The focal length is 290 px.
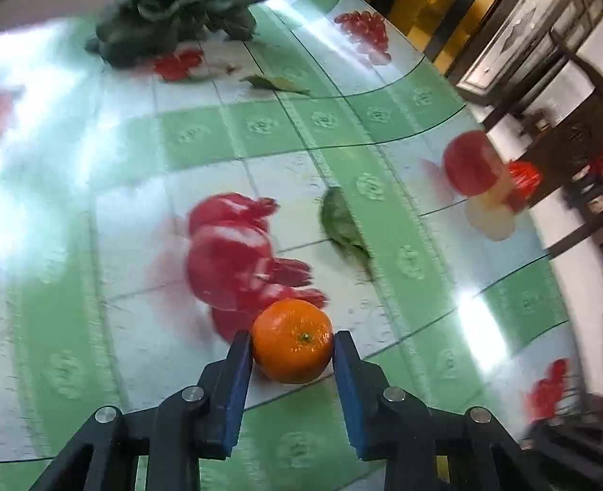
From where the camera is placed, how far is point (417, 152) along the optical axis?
22.0cm

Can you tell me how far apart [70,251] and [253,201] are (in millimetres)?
109

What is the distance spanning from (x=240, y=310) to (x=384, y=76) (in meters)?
0.242

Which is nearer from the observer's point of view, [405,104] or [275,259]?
[275,259]

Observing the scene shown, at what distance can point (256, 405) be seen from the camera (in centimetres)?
11.8

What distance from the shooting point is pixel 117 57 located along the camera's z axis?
0.610 ft

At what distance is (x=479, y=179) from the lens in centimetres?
20.2

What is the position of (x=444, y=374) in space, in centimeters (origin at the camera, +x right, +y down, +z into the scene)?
(8.6, 7.5, 14.8)

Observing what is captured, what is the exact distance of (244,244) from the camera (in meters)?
0.152

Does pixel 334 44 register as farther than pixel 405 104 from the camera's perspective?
Yes

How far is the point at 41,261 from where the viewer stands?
11.4 centimetres

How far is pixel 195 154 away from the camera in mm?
170

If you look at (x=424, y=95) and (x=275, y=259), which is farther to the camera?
(x=424, y=95)

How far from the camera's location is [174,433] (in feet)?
0.188

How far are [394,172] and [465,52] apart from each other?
8.024 feet

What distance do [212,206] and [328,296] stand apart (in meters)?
0.080

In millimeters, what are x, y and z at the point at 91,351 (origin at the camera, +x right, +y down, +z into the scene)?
(-99, 48, 106)
